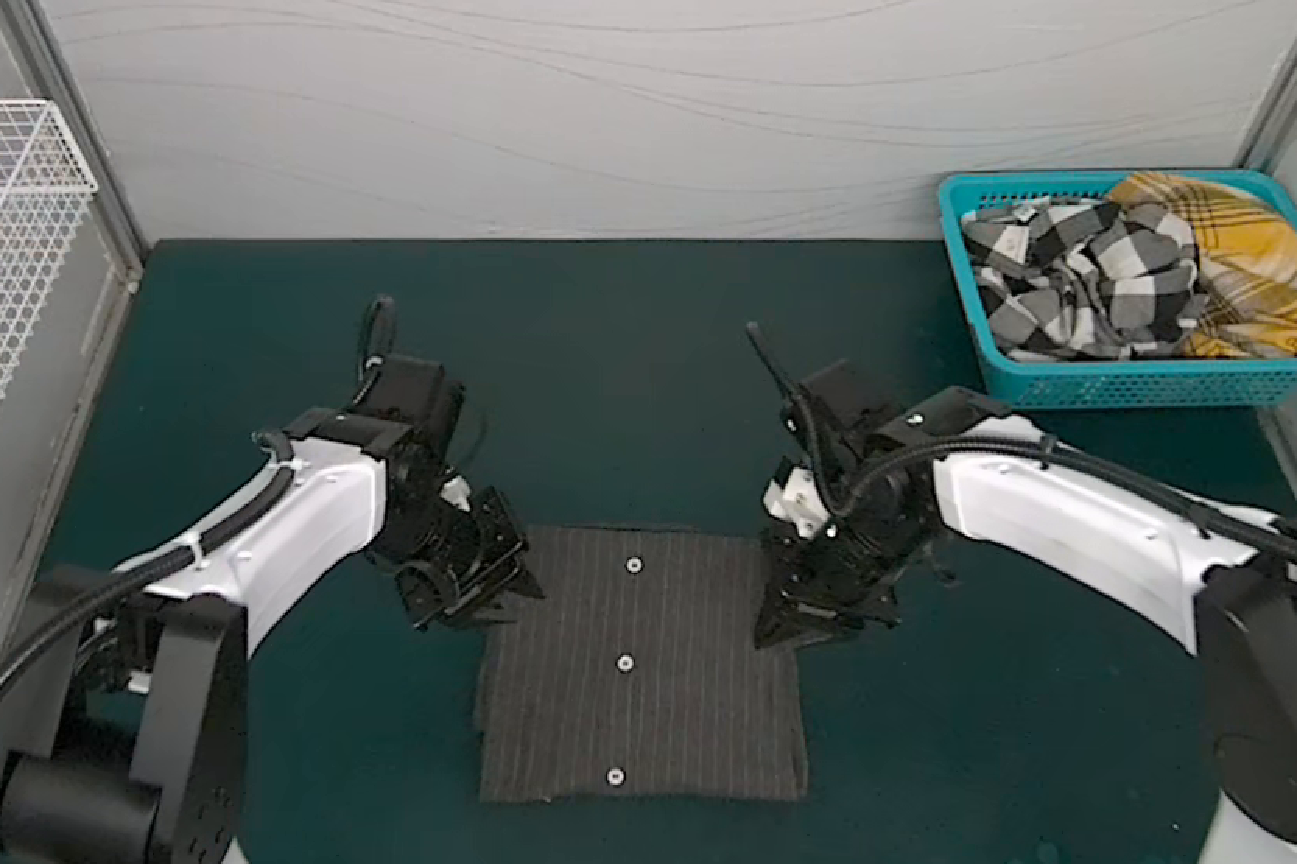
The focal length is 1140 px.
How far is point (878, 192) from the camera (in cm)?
122.9
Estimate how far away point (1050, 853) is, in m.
0.840
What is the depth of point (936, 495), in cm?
66.5
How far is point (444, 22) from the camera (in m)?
1.068
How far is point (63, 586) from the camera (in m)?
0.492
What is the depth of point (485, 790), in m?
0.852
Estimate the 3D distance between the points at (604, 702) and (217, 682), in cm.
44.9
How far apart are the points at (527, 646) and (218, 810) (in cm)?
44.0
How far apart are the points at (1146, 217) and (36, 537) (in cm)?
109.2
